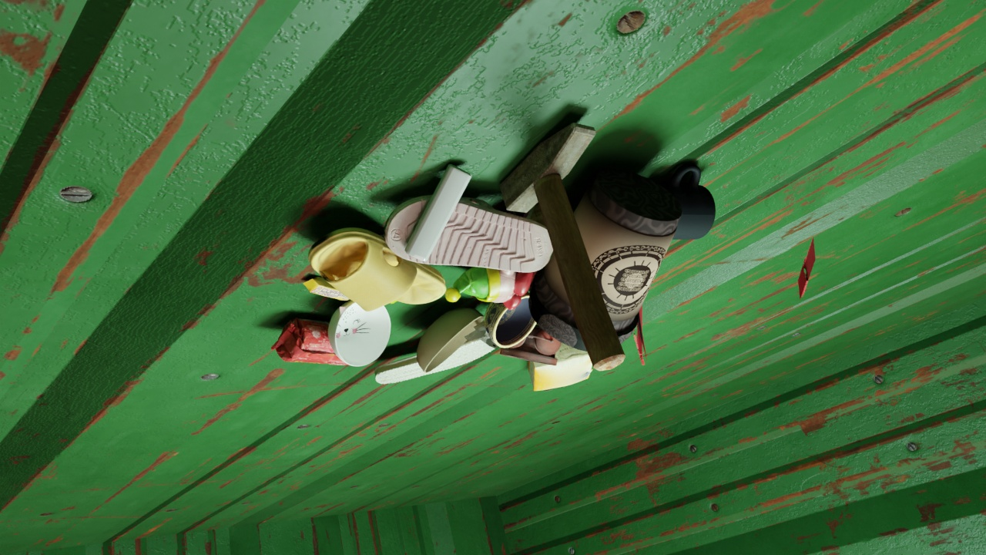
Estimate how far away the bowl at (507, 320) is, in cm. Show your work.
Edge pixels: (486, 331), (536, 321)
Real span across the view ≈ 9.4 cm
Span in the image = √((536 − 486)² + (331 − 321)²) = 51 px
Focal length ≈ 710 px
Depth = focal length × real span / span in the image = 710 × 9.4 / 51 = 130.9 cm
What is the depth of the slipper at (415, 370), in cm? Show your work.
Edge pixels: (374, 378), (493, 346)
Real span across the view ≈ 24.9 cm
Span in the image = √((493 − 374)² + (378 − 346)²) = 123 px
Depth = focal length × real span / span in the image = 710 × 24.9 / 123 = 143.7 cm
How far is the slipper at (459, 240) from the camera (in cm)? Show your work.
Edge pixels: (385, 226), (550, 241)
Real span across the view ≈ 22.9 cm
Span in the image = √((550 − 385)² + (241 − 226)²) = 166 px
Depth = focal length × real span / span in the image = 710 × 22.9 / 166 = 97.9 cm
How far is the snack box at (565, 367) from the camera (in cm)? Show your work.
Edge pixels: (530, 376), (589, 358)
Real span across the view ≈ 14.6 cm
Span in the image = √((589 − 530)² + (376 − 358)²) = 62 px
Depth = focal length × real span / span in the image = 710 × 14.6 / 62 = 167.2 cm
